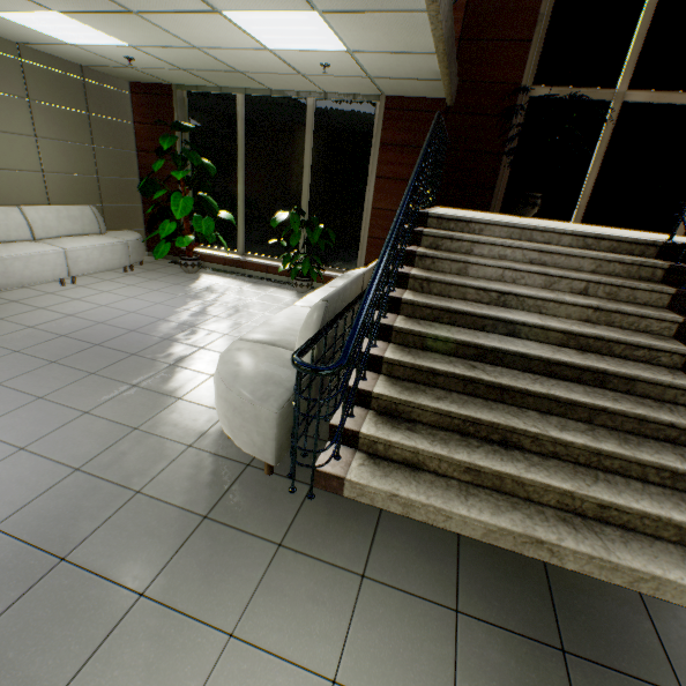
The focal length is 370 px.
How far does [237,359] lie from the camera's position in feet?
9.26

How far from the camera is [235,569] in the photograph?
195 cm

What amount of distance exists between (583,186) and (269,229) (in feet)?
18.0

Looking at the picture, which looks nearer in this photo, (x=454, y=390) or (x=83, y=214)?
(x=454, y=390)

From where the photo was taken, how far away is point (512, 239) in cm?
401

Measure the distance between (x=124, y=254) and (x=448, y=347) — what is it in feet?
20.7

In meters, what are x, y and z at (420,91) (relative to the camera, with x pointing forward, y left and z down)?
(5.50, -1.15, -3.69)

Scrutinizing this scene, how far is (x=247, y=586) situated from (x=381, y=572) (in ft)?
2.37

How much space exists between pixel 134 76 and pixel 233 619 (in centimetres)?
841

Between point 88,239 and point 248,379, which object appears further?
point 88,239

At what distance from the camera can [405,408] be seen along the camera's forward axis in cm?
279

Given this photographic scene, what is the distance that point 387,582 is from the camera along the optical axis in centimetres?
198

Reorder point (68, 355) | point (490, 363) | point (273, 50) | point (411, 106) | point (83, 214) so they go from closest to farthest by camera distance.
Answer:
point (490, 363) < point (68, 355) < point (273, 50) < point (411, 106) < point (83, 214)

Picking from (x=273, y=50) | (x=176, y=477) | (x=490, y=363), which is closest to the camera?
(x=176, y=477)

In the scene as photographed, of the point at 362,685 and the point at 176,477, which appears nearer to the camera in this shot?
the point at 362,685

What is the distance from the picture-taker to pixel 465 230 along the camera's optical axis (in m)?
4.11

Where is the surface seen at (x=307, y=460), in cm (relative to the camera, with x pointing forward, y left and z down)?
(279, 27, 89)

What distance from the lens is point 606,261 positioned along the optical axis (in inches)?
141

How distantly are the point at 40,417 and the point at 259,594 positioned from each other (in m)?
2.34

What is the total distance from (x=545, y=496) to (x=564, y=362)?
1.05m

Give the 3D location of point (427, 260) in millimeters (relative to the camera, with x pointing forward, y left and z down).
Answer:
(3776, -862, -834)

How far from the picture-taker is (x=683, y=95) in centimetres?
508

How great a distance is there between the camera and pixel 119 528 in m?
2.10
